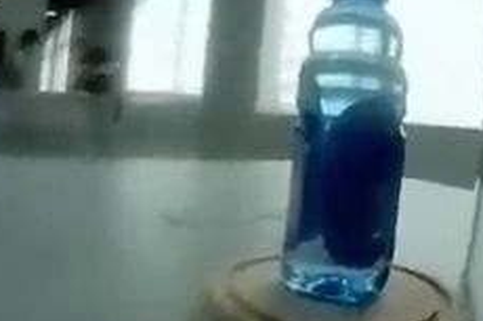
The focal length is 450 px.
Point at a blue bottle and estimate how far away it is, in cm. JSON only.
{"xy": [351, 78], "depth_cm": 24.8}
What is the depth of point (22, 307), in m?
0.253
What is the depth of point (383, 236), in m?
0.265
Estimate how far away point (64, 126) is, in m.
1.070
